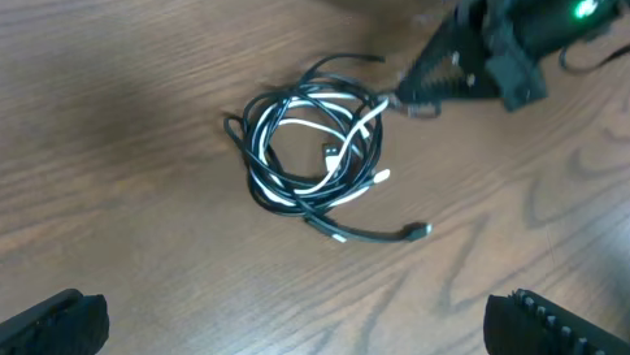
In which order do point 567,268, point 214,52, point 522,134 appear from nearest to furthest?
point 214,52 < point 567,268 < point 522,134

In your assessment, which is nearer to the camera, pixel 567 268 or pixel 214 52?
pixel 214 52

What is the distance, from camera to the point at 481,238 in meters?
0.43

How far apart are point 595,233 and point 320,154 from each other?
0.32m

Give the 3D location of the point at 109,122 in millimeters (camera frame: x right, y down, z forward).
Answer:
(-185, -49, 371)

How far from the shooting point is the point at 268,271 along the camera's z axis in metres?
0.37

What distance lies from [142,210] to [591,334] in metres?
0.34

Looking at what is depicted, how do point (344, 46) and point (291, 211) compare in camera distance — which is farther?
point (344, 46)

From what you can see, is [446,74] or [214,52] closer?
[446,74]

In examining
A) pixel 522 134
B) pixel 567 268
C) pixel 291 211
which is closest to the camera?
pixel 291 211

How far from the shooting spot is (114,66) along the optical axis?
0.39 metres

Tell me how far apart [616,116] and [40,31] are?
0.65m

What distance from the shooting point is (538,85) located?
0.924 ft

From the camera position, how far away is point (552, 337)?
0.08m

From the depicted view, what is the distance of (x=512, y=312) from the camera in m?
0.09

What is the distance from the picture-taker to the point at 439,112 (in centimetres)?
46.6

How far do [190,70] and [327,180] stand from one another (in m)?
0.17

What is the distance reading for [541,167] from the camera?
0.48 metres

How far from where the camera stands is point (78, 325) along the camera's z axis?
3.21 inches

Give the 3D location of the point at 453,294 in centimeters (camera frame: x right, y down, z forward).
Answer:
(13.1, 11.0, 40.8)

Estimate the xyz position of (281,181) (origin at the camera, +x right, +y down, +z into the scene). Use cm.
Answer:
(-3.1, 0.3, 38.6)

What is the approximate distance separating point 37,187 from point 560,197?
518 millimetres
